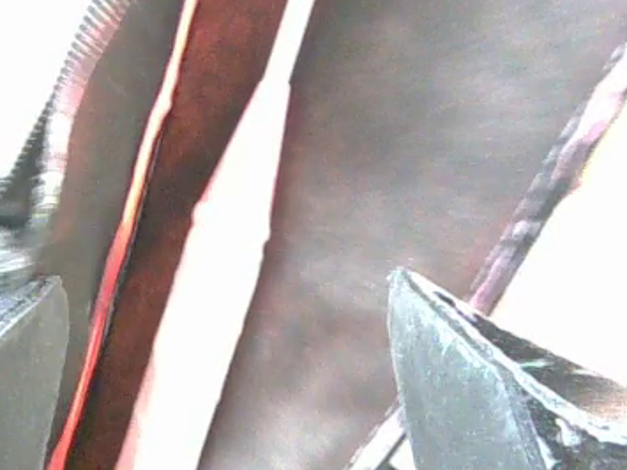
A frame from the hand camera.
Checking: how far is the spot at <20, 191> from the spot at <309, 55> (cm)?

19.5

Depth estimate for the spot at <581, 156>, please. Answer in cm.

24.4

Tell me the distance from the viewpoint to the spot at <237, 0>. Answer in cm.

31.6

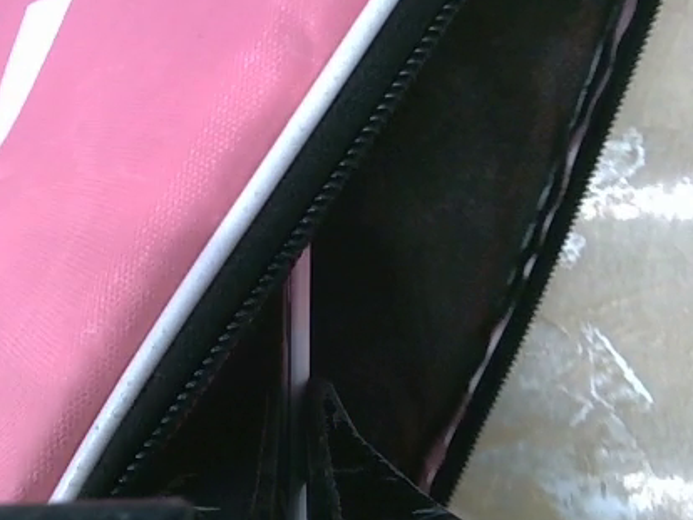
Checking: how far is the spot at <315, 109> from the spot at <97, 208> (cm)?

3.3

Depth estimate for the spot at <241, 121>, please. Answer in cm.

8.4

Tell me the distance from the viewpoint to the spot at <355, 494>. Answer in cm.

8.1

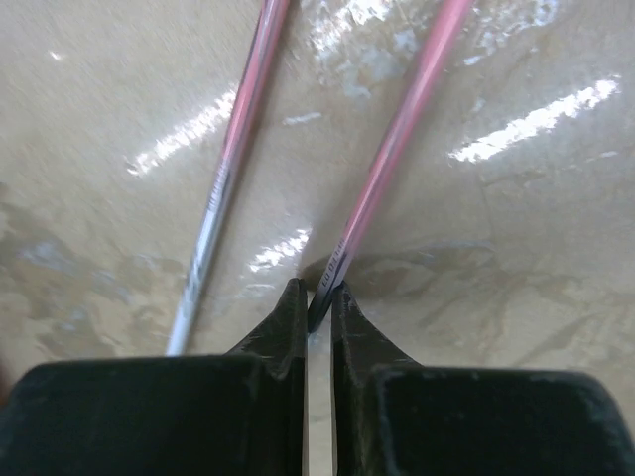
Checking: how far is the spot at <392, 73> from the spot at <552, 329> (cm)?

10.9

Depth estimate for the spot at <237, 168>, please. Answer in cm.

13.6

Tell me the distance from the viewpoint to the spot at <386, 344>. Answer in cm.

8.7

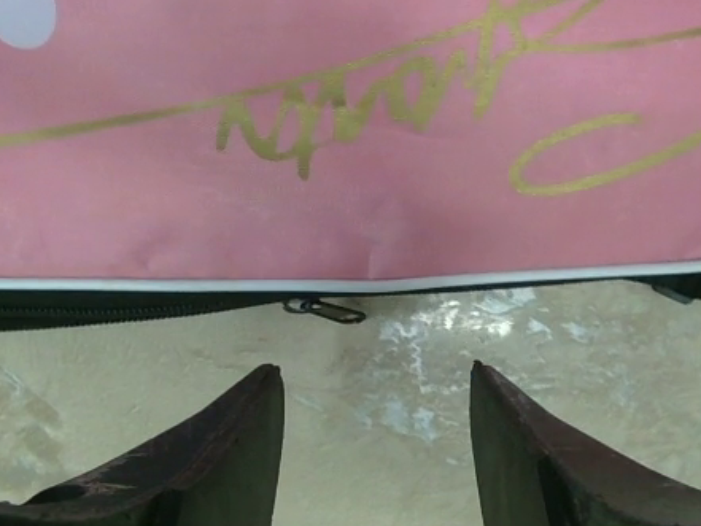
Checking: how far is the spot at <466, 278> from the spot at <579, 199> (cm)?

3.8

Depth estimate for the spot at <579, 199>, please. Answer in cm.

17.2

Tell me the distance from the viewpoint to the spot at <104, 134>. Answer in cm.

16.3

